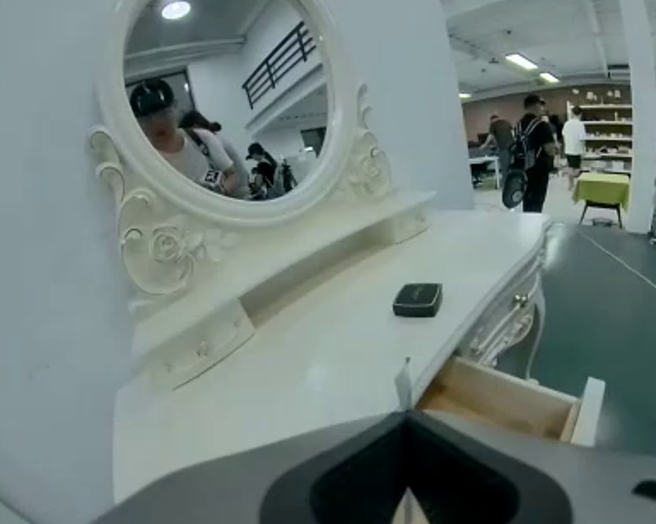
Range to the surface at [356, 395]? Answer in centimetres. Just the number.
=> 26.1
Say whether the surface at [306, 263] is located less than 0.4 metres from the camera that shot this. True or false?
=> false
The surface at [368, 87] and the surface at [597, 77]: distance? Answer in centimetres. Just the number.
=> 644.6
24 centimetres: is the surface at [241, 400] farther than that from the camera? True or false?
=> true
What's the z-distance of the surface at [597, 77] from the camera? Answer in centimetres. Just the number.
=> 281.8
